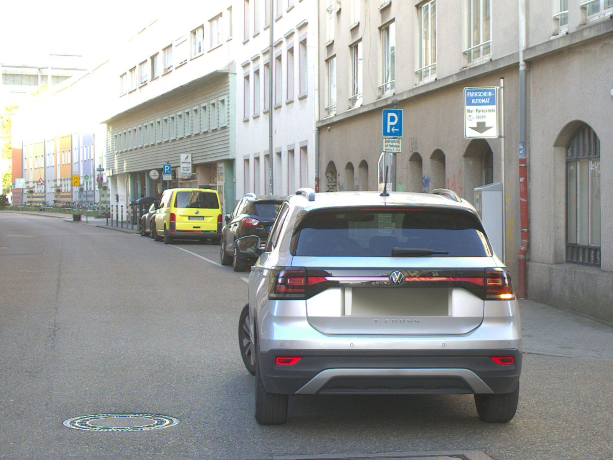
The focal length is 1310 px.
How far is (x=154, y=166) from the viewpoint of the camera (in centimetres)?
7265

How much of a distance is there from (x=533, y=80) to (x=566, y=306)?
3.36 metres

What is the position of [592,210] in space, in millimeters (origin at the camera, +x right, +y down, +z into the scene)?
(3811, -259, 17462)

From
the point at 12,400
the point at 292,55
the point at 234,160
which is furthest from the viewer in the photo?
the point at 234,160

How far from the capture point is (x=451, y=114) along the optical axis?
2368 cm

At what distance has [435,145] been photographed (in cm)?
2497

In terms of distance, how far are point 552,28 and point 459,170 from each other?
5232 mm

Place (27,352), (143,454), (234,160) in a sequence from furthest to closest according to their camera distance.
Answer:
1. (234,160)
2. (27,352)
3. (143,454)

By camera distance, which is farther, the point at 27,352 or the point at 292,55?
the point at 292,55

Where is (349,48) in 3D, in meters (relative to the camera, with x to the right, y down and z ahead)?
(1.10, -4.63, 33.64)

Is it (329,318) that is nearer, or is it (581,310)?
(329,318)

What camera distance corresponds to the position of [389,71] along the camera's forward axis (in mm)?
28929

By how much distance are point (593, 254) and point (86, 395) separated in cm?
916

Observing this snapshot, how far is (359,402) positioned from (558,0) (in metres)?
11.3

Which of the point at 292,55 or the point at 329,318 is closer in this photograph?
the point at 329,318

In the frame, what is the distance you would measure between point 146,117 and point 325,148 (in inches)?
1548

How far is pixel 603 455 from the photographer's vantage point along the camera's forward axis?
7774 millimetres

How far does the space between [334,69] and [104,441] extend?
28276 millimetres

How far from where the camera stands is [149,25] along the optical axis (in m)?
75.3

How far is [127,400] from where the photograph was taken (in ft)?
32.4

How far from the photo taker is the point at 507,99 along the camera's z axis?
63.0 feet

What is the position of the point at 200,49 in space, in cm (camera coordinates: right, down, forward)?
(-490, -830, 6091)

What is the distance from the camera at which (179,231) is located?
4385cm
